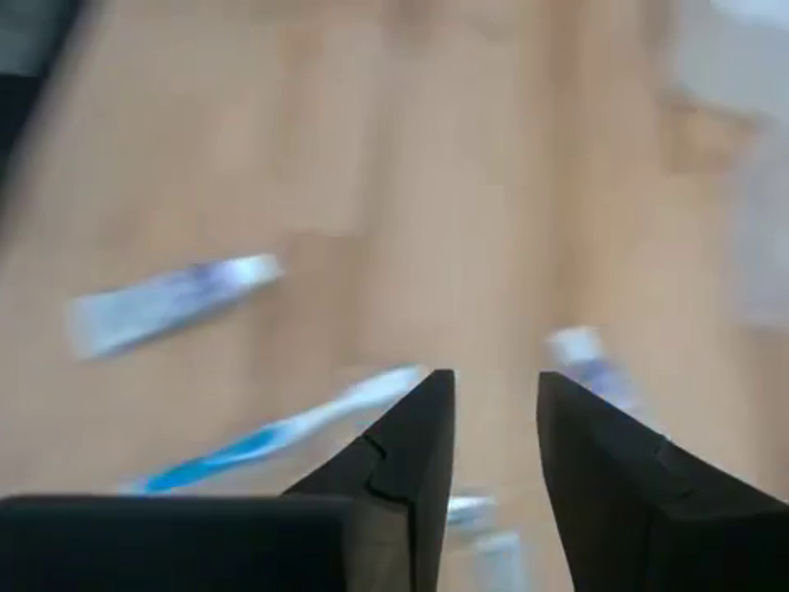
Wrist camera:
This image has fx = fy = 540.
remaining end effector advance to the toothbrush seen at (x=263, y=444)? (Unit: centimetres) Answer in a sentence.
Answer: Along the gripper's pointing direction, the toothbrush seen at (x=263, y=444) lies ahead of the fingertips by 12.9 cm.
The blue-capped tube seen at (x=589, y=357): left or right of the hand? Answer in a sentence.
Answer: The blue-capped tube seen at (x=589, y=357) lies to the gripper's right.
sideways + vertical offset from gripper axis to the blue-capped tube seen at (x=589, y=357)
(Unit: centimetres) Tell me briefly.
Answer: Shift 6.2 cm to the right and 7.7 cm down.
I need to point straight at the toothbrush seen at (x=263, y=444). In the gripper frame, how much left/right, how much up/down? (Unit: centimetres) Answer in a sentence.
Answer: It's 10.7 cm to the left and 10.7 cm down in the gripper's frame.
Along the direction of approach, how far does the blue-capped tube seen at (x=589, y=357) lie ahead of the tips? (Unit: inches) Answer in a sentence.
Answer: Along the gripper's pointing direction, the blue-capped tube seen at (x=589, y=357) lies ahead of the fingertips by 6.6 in.
